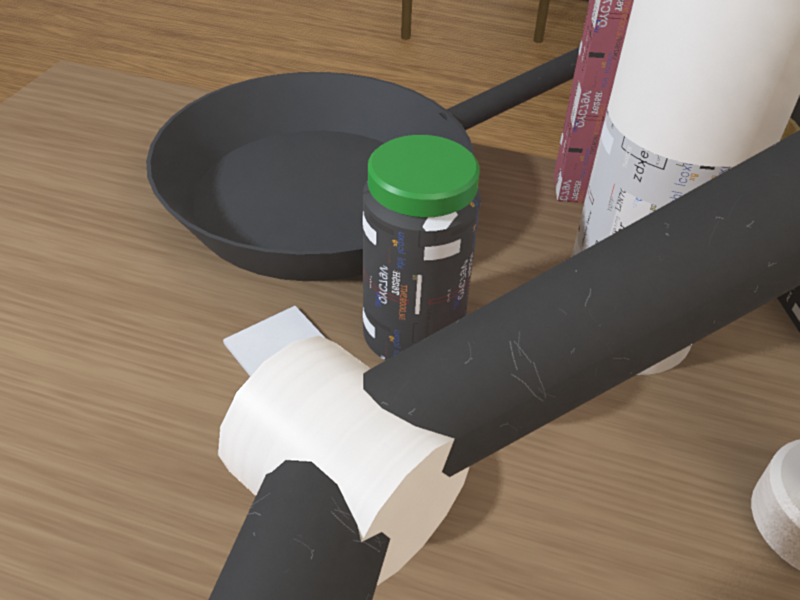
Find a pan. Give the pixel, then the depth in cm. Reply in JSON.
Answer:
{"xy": [304, 161], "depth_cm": 63.6}

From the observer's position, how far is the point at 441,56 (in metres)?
2.135

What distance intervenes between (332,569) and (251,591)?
2.0cm

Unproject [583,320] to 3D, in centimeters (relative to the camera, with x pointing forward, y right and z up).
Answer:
(21.5, 5.1, -0.6)

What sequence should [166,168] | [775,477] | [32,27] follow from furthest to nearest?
[32,27]
[166,168]
[775,477]

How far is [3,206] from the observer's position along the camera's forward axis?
0.586 metres

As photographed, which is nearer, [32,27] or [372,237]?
[372,237]

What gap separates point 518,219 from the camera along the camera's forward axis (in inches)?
23.46

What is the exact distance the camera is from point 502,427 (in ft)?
0.721

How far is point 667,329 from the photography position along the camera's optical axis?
0.217m

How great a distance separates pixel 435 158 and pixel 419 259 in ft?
0.179

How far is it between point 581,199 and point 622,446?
0.233 m

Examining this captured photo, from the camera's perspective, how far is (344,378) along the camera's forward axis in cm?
22.7

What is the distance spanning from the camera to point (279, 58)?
6.875 feet

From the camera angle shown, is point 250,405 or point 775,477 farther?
point 775,477

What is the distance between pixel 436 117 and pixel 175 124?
8.08 inches

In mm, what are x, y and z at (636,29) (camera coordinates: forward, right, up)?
(369, 113, 129)

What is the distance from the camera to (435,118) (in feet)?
2.059
